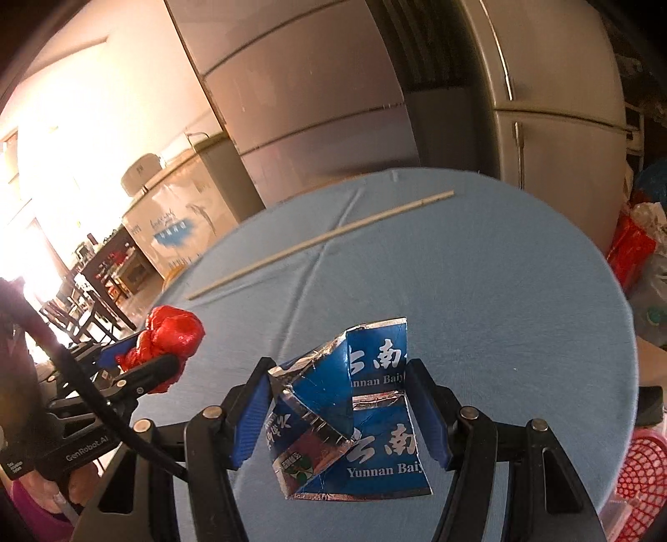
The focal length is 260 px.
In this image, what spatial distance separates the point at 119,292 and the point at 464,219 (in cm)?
379.4

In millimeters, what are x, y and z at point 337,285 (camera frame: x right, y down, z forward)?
(0, -10, 344)

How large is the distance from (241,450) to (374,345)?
74mm

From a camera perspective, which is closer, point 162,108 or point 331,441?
point 331,441

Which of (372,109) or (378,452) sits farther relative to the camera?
(372,109)

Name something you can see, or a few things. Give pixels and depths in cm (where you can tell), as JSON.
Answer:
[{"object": "table", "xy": [320, 242], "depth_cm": 43.9}, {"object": "red mesh basket", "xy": [638, 475]}]

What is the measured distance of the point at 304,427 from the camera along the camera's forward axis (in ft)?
0.331

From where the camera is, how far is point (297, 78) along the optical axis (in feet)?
1.723

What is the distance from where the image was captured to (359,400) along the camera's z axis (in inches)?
4.41

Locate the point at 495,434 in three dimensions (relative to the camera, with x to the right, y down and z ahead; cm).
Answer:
(4.8, 4.4, 6.0)

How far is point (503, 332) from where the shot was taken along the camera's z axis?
21.0 centimetres

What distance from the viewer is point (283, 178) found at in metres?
0.795

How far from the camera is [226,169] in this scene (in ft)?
3.256

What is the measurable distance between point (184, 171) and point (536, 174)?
1.348 meters

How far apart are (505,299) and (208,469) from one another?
283 mm

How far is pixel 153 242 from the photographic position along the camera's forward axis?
4.517 feet

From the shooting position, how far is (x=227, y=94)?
59.1 centimetres

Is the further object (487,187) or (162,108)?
(162,108)
